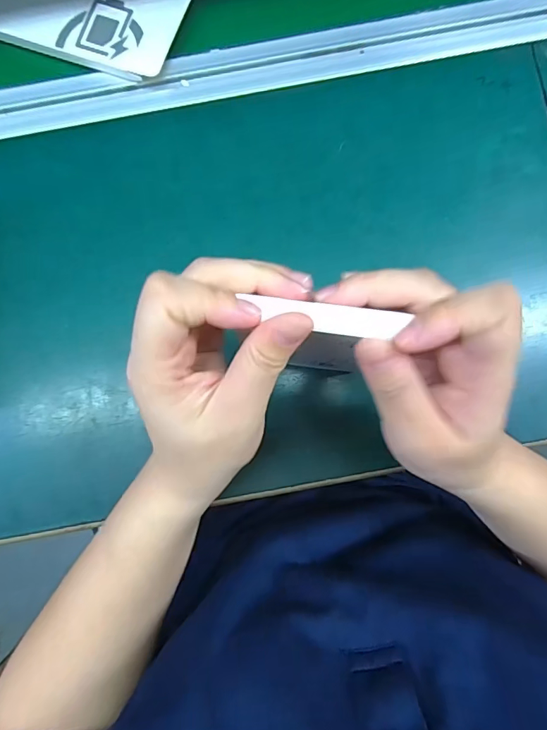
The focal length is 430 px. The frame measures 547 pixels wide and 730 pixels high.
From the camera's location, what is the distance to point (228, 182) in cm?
32.5

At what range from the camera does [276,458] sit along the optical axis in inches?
12.11

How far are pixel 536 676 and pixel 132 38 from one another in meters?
0.452

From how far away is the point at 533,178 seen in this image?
32.7 cm

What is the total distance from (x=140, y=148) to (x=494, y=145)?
27.1 cm

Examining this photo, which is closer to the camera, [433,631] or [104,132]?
[433,631]

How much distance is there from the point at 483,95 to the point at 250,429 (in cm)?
32.3

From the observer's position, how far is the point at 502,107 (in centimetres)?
33.0

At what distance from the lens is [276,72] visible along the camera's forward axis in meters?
0.338

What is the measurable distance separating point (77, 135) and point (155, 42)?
0.300 ft

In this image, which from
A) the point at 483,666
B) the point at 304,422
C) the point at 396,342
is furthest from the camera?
the point at 304,422

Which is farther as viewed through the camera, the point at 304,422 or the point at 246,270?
the point at 304,422

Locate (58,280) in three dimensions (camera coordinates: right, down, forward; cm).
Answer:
(-16.7, -6.6, 32.4)

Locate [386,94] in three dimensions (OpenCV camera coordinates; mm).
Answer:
(88, -212, 335)

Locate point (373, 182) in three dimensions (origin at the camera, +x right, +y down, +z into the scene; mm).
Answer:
(75, -139, 326)

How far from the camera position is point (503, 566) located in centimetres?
26.5

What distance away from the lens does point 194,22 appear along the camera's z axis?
1.058ft

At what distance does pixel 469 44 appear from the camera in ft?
1.107

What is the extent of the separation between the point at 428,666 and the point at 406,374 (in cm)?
13.5

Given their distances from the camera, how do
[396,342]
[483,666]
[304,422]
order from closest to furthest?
1. [396,342]
2. [483,666]
3. [304,422]

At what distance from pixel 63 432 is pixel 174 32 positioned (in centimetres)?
31.1

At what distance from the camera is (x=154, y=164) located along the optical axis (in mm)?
325

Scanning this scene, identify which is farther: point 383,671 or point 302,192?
point 302,192
